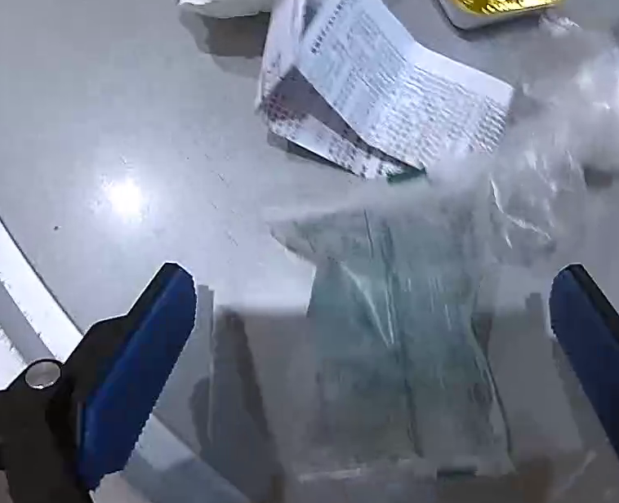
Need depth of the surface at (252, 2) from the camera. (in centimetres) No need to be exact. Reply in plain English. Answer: Depth: 13 centimetres.
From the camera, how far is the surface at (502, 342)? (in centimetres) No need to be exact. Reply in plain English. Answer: Looks like 13 centimetres.
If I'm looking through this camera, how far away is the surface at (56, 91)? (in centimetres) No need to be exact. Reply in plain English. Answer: About 15 centimetres.
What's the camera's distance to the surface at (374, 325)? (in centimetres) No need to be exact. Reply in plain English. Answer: It's about 14 centimetres away.
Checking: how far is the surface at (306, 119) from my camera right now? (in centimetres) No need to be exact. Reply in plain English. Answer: 13 centimetres.
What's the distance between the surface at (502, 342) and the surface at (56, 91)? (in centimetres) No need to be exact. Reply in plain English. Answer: My estimate is 16 centimetres.
